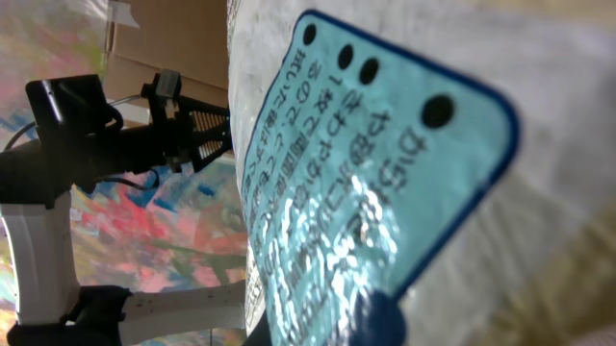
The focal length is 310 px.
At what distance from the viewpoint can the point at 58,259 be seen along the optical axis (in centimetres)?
40.5

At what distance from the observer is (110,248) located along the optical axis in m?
1.119

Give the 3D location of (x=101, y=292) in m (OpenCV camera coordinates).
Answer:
(-0.321, 0.191, 0.487)

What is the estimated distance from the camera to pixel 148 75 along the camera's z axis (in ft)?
2.788

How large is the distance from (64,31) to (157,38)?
0.915ft

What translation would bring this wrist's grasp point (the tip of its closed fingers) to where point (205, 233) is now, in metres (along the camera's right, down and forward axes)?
(-0.363, 0.189, 1.040)

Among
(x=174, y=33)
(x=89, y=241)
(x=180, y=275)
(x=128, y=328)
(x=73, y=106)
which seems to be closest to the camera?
(x=73, y=106)

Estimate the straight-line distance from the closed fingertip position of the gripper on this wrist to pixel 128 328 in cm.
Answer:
48.9

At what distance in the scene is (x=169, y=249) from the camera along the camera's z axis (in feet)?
3.784

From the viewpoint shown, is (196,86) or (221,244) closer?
(196,86)

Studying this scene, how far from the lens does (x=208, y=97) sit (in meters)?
0.893

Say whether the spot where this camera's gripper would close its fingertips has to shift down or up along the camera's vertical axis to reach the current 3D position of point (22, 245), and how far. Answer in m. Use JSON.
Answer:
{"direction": "down", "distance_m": 0.056}

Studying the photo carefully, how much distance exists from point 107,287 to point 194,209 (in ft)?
1.930

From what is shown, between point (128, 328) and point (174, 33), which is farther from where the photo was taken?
point (174, 33)

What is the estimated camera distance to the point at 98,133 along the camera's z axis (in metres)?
0.376

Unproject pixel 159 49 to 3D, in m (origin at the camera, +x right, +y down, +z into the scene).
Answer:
(-0.390, -0.327, 0.828)

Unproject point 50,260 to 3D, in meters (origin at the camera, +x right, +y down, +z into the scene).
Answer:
(-0.327, 0.115, 0.397)

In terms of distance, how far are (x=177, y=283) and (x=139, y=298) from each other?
2.713 ft

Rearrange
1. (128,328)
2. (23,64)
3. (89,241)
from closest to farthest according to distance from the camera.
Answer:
(128,328) → (23,64) → (89,241)

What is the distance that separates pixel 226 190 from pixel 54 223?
0.677 meters

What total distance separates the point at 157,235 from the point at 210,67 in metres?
0.640

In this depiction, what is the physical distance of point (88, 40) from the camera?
2.853ft

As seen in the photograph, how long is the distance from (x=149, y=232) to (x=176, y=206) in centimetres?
15.6

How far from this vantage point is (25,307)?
0.408 metres

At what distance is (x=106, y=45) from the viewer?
826 millimetres

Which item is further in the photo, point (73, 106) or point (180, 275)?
point (180, 275)
